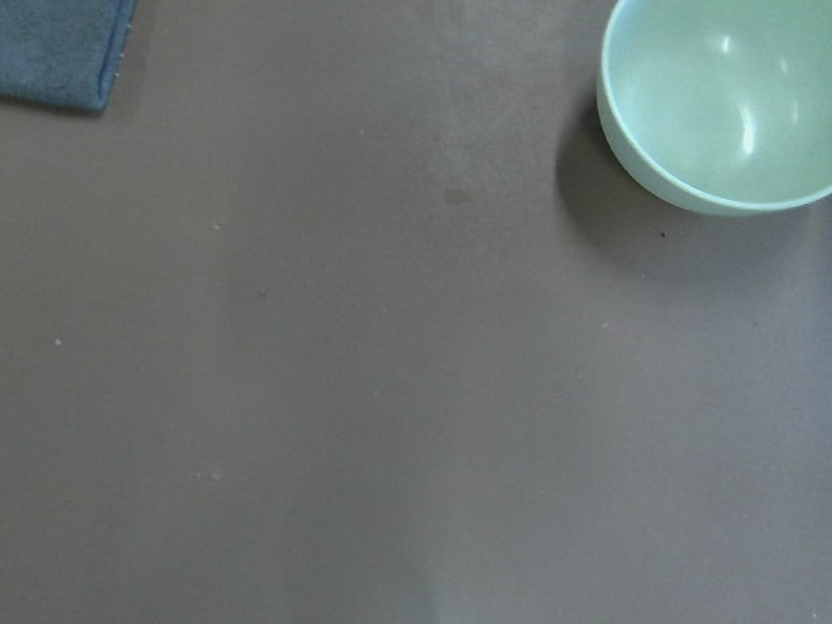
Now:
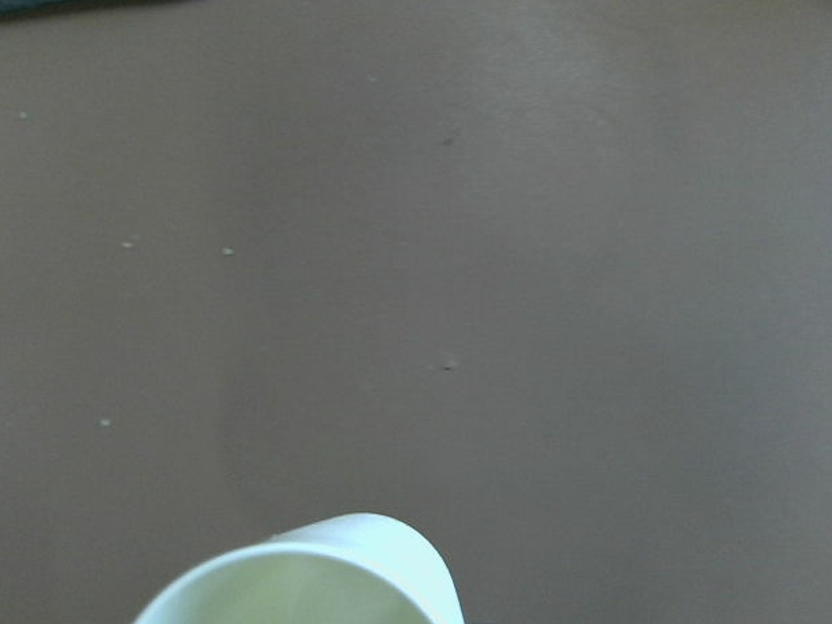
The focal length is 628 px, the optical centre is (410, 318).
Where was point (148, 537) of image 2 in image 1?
out of view
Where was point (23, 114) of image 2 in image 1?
out of view
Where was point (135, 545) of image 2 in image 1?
out of view
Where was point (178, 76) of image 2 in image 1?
[16, 171]
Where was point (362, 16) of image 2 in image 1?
[183, 166]
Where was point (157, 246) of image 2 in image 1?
out of view
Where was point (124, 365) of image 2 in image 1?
out of view
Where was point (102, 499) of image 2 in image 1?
out of view
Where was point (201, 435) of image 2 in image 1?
out of view
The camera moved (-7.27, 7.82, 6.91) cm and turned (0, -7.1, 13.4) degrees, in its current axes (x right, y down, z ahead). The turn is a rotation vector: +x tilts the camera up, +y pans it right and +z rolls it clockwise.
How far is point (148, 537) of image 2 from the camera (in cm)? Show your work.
Match in image 1: out of view, so can't triangulate
Depth by eye ≈ 26.0 cm
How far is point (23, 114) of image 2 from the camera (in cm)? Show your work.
Match in image 1: out of view, so can't triangulate
Depth by eye ≈ 29.7 cm
